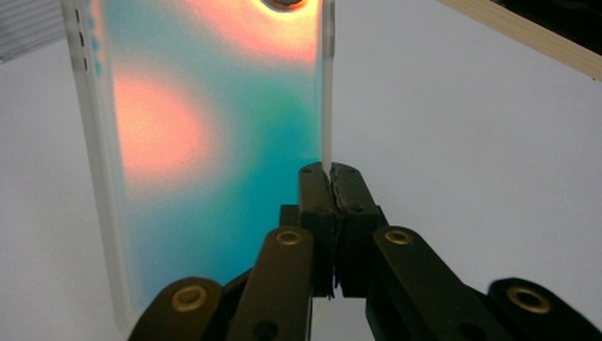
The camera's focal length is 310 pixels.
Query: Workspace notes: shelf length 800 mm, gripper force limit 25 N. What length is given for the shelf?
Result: 800 mm
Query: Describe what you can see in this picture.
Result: My black gripper is closed around the edge of what looks like a phone case, with a blurry blue, teal and orange pattern and clear edges, above a plain pale surface.
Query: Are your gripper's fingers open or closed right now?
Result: Closed, or nearly so
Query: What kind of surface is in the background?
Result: A plain, pale surface
Query: Point (46, 138) or point (367, 284): which one is farther away from the camera?
Result: Point (46, 138).
